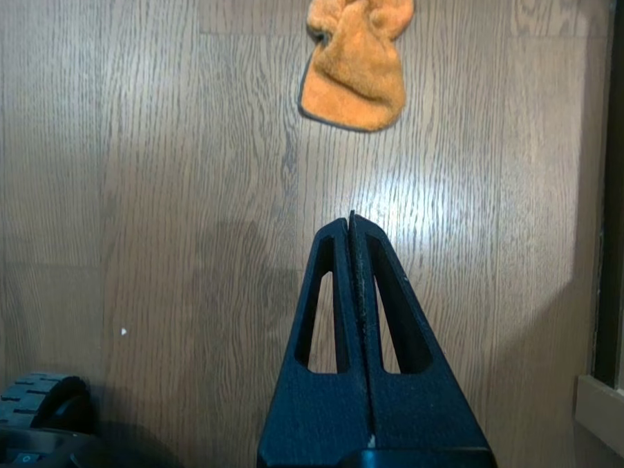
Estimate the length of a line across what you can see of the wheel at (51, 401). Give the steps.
Real span ≈ 10.8 cm
Opposite edges: (0, 397), (92, 405)
Apparent span = √((92 - 0)² + (405 - 397)²) = 92 px
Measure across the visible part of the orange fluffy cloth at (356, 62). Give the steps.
Real span ≈ 10.9 cm
Opposite edges: (311, 58), (400, 66)
Apparent span = √((400 - 311)² + (66 - 58)²) = 89 px
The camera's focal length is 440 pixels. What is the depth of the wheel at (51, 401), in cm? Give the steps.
Distance = focal length · real span / apparent span = 440 · 10.8 / 92 = 51.7 cm
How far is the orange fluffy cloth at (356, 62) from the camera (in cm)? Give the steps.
Distance = focal length · real span / apparent span = 440 · 10.9 / 89 = 53.9 cm
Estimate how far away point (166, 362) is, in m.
0.579
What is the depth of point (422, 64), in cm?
55.6
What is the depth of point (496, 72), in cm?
55.5
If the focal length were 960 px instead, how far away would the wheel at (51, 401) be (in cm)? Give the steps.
Distance = focal length · real span / apparent span = 960 · 10.8 / 92 = 112.7 cm
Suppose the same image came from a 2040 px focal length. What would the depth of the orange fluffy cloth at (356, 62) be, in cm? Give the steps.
Distance = focal length · real span / apparent span = 2040 · 10.9 / 89 = 249.8 cm
